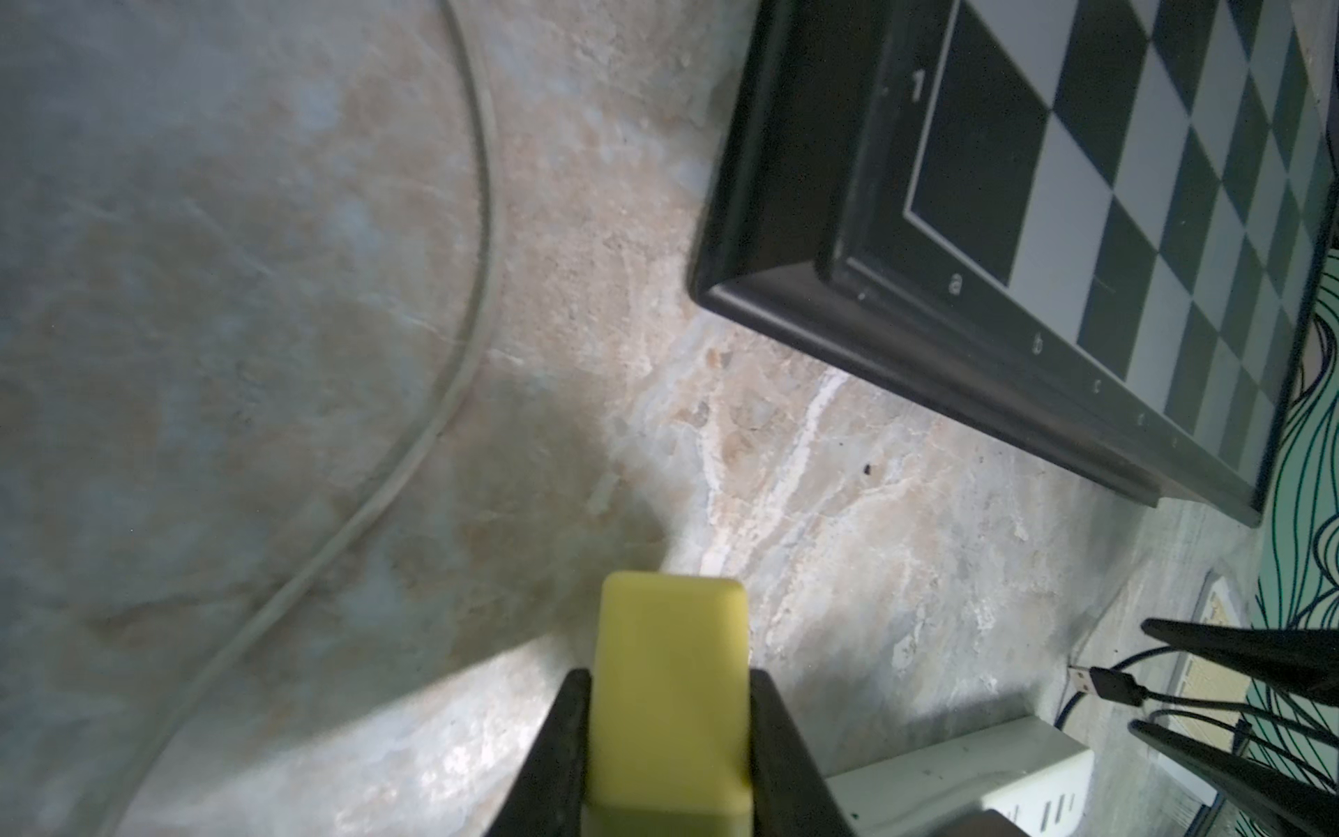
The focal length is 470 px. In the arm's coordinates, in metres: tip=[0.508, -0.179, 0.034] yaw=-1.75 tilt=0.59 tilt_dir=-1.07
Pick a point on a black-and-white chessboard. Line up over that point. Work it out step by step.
Black-and-white chessboard: pixel (1104, 207)
Where the gripper would land: (661, 691)
Error right in the image: about 0.125 m
Error up in the image: about 0.101 m
Image right, in the arm's axes = (cos(yaw), sin(yaw)) = (cos(-1.75), sin(-1.75)) = (-0.178, -0.984)
Image up, in the arm's axes = (-sin(yaw), cos(yaw)) = (0.984, -0.178)
Move = error right * image right + error up * image up = 0.125 * (-0.178, -0.984) + 0.101 * (0.984, -0.178) = (0.077, -0.141) m
Goal = tip + move = (0.508, -0.179) + (0.077, -0.141) = (0.585, -0.320) m
Distance to move = sqrt(0.077^2 + (-0.141)^2) = 0.161 m
Lined up before the move (within 0.02 m)? 0.161 >= 0.02, so no
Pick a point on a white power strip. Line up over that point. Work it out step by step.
White power strip: pixel (1015, 768)
Where the gripper would land: (661, 691)
Error right in the image: about 0.162 m
Error up in the image: about -0.087 m
Image right, in the arm's axes = (cos(yaw), sin(yaw)) = (cos(-1.75), sin(-1.75)) = (-0.178, -0.984)
Image up, in the arm's axes = (-sin(yaw), cos(yaw)) = (0.984, -0.178)
Move = error right * image right + error up * image up = 0.162 * (-0.178, -0.984) + (-0.087) * (0.984, -0.178) = (-0.114, -0.144) m
Goal = tip + move = (0.508, -0.179) + (-0.114, -0.144) = (0.394, -0.323) m
Distance to move = sqrt((-0.114)^2 + (-0.144)^2) = 0.184 m
Lined up before the move (within 0.02 m)? 0.184 >= 0.02, so no
